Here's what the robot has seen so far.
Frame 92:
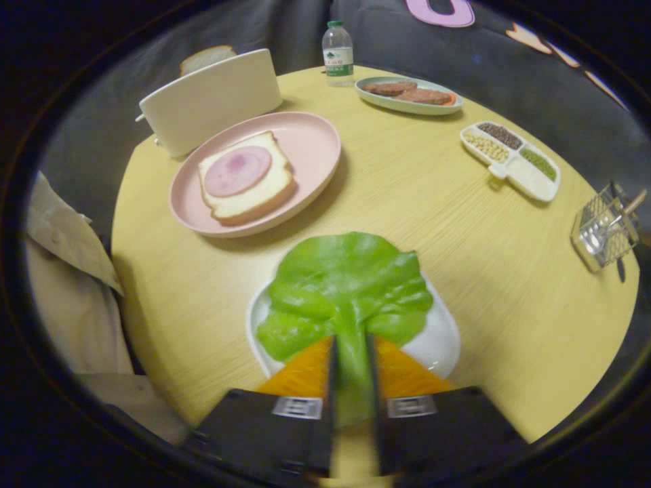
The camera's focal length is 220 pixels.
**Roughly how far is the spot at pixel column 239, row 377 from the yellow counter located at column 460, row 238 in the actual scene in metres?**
0.248

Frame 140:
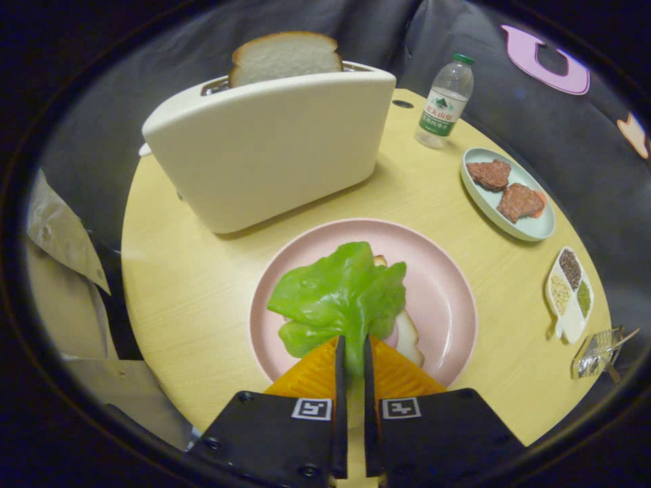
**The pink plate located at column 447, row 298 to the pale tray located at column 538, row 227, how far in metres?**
0.251

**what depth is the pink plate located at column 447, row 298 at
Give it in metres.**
0.189

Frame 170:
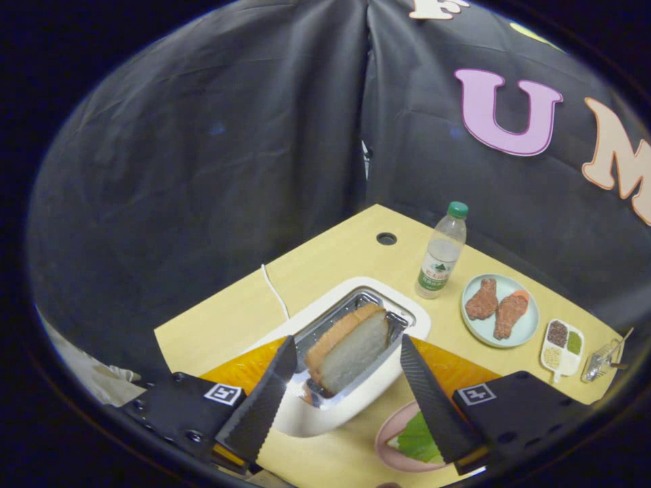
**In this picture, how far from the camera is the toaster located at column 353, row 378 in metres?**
0.159

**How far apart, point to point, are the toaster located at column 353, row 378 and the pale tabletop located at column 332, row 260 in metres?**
0.393

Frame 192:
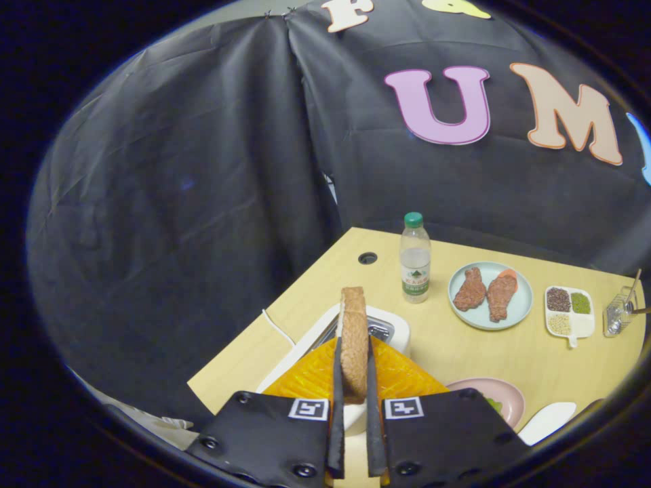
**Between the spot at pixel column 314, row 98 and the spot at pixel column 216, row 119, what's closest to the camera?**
spot at pixel column 216, row 119

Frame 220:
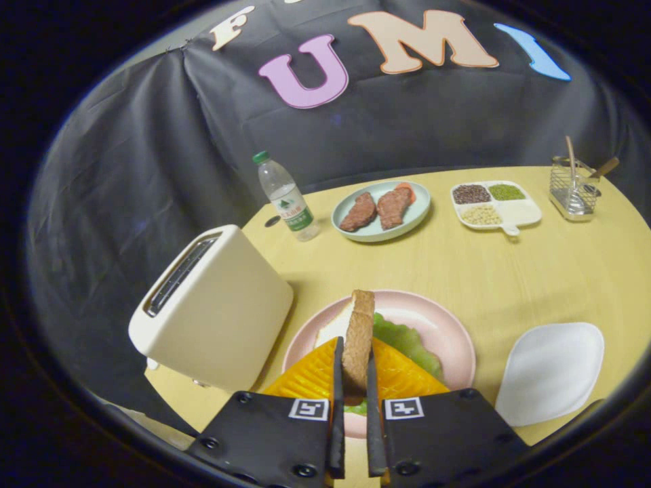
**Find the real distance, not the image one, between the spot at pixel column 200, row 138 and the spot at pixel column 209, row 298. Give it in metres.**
0.876

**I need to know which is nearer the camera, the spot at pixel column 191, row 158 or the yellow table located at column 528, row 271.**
yellow table located at column 528, row 271

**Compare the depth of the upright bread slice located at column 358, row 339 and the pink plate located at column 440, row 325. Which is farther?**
pink plate

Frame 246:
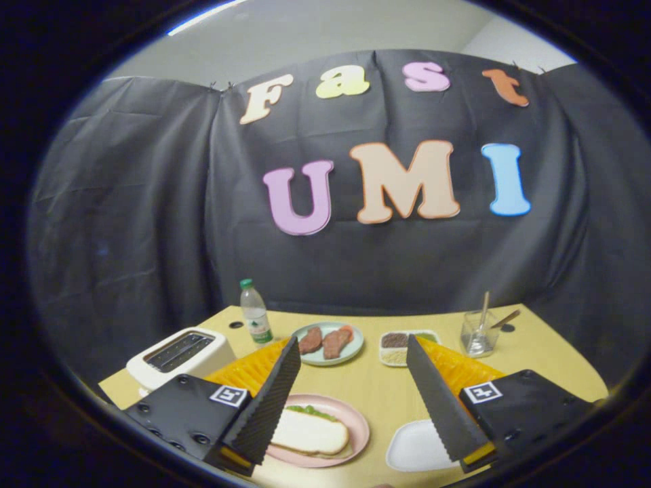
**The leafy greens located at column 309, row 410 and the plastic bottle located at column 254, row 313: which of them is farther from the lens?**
plastic bottle

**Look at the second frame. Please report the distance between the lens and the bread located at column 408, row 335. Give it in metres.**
0.166

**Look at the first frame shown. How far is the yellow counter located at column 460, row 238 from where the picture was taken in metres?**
0.183

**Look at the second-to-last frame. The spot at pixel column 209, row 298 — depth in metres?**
0.224

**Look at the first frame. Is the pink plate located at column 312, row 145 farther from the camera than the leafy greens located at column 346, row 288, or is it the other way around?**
pink plate

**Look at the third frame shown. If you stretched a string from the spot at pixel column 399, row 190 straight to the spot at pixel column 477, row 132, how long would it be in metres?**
0.376

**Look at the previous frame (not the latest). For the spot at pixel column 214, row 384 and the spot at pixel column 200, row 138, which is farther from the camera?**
spot at pixel column 200, row 138

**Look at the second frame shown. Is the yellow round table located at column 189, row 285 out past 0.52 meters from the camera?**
nope

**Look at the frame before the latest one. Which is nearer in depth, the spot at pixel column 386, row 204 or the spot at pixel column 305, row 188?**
spot at pixel column 386, row 204

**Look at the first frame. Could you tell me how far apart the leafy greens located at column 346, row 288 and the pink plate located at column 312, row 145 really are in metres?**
0.194

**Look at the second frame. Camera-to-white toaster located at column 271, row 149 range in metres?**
0.159

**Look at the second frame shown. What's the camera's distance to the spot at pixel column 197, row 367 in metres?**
0.173

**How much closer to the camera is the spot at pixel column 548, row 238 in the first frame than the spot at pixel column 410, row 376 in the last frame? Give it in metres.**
0.215

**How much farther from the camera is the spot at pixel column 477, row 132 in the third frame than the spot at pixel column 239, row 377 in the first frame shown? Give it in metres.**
0.299

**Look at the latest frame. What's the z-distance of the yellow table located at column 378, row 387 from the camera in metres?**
0.365

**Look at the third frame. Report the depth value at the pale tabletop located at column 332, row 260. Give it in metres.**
0.541

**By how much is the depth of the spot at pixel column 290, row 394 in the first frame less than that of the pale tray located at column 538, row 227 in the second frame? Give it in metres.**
0.160

